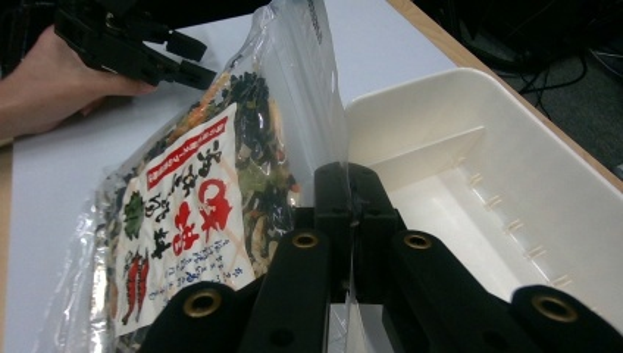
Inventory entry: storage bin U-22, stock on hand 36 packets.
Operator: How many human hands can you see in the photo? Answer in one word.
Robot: One
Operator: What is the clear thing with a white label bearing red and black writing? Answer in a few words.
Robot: A plastic bag of dried food
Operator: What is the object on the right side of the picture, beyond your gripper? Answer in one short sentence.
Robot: It is an empty white plastic tray.
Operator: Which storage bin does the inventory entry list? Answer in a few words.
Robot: Bin U-22
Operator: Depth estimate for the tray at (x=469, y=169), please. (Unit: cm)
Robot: ~29.9 cm
